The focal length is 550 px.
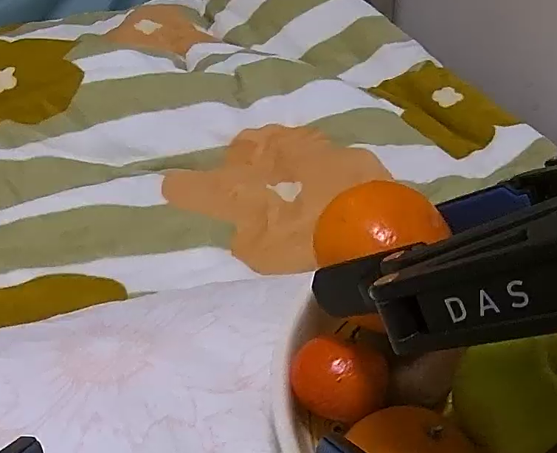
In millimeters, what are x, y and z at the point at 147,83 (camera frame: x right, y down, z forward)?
(-176, -204, 742)

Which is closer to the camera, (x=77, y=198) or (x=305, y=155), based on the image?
(x=77, y=198)

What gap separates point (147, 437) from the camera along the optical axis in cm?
22.3

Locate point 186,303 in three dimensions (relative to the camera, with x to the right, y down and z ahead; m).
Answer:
(-0.051, 0.042, 0.299)

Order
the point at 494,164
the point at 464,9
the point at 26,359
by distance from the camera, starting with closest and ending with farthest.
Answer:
the point at 26,359, the point at 494,164, the point at 464,9

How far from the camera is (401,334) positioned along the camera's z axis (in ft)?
0.440

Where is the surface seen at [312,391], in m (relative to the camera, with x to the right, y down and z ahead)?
(0.015, 0.065, 0.213)

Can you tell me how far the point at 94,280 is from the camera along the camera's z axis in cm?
52.6

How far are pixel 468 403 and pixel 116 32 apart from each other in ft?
3.162

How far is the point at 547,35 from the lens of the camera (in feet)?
3.144

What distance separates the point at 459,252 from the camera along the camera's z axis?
12.8cm

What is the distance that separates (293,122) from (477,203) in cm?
56.4

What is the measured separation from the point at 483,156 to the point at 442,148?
0.063 metres

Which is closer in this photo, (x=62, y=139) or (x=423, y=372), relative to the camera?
(x=423, y=372)

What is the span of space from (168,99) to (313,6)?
0.428 meters

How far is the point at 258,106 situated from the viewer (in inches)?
30.36

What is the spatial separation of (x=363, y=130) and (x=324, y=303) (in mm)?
586

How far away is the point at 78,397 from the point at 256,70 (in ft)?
2.165

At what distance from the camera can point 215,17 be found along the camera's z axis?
43.23 inches

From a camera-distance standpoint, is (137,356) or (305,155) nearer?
(137,356)

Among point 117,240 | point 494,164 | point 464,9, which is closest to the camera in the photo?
point 117,240

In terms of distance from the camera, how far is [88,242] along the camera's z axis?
562 millimetres

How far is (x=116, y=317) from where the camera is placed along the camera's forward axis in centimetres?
28.5
